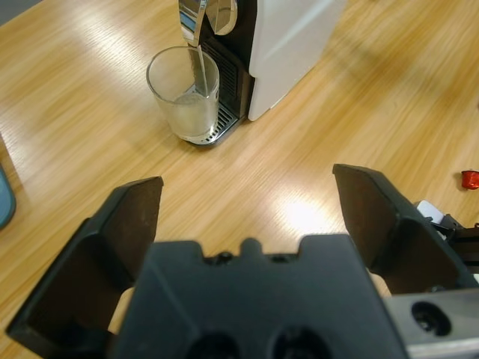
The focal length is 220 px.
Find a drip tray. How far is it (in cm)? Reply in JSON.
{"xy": [228, 121], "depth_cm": 31.7}
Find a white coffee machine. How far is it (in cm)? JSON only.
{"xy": [263, 44], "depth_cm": 20.4}
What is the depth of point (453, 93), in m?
0.418
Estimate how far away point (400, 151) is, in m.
0.368
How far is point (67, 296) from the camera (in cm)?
6.3
